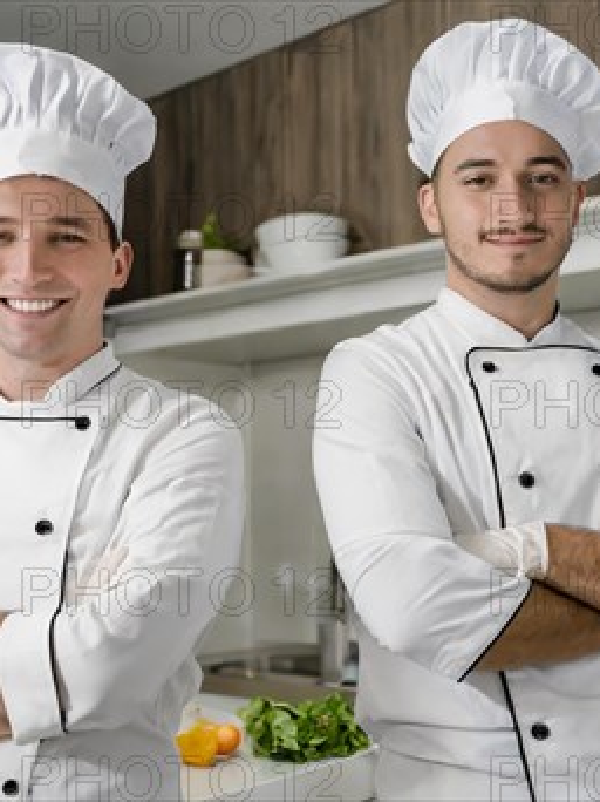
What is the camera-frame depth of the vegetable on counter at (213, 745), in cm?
185.9
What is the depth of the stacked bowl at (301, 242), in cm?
295.7
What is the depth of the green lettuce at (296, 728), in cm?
194.9
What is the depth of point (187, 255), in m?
3.203
